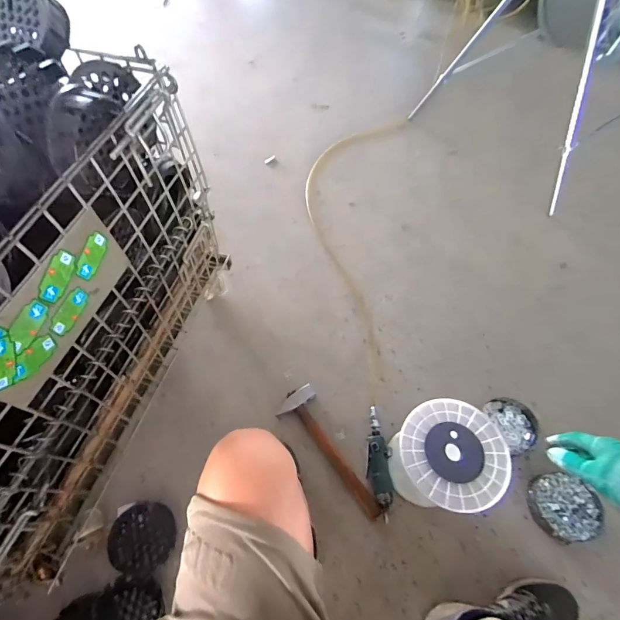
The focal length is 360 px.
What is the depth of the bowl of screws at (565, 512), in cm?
79.6
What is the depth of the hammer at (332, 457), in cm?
88.1
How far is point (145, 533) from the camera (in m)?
0.778
